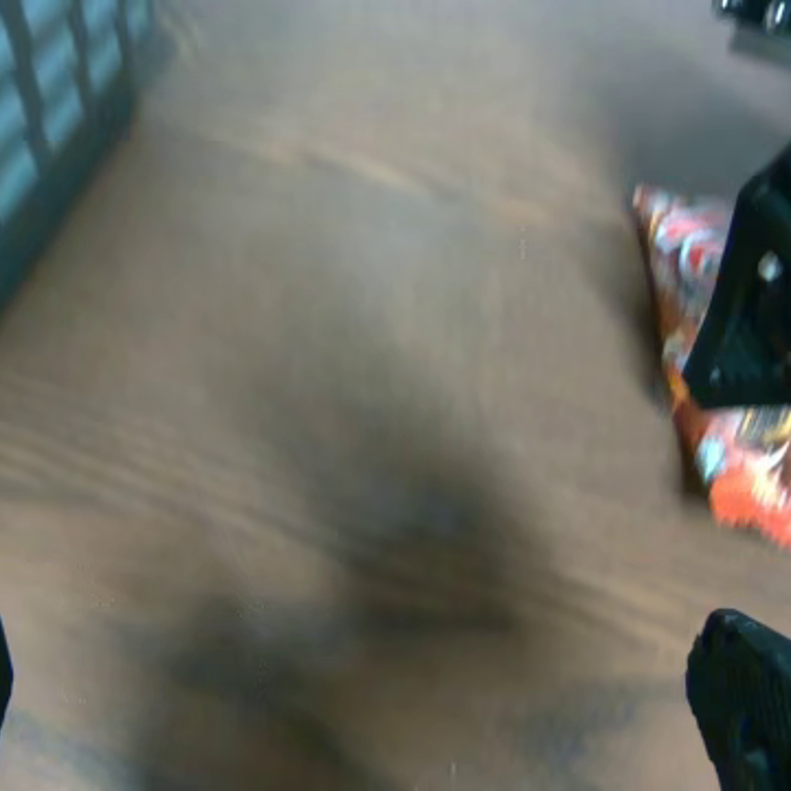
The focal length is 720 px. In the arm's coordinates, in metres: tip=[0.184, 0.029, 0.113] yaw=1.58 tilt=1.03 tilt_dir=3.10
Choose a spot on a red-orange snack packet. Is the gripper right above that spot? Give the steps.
Red-orange snack packet: pixel (756, 451)
Where the gripper would land: (295, 755)
Offset right in the picture: about 0.148 m
Offset up in the picture: about 0.090 m
Picture right, in the arm's axes = (cos(yaw), sin(yaw)) = (cos(1.58), sin(1.58)) = (-0.009, 1.000)
Picture up, in the arm's axes = (-sin(yaw), cos(yaw)) = (-1.000, -0.009)
Move = offset right * picture right + offset up * picture up = 0.148 * (-0.009, 1.000) + 0.090 * (-1.000, -0.009) = (-0.091, 0.147) m
Goal = tip + move = (0.184, 0.029) + (-0.091, 0.147) = (0.093, 0.176) m
Distance to move = sqrt((-0.091)^2 + 0.147^2) = 0.173 m
Lined up (within 0.02 m)? 0.173 >= 0.02, so no
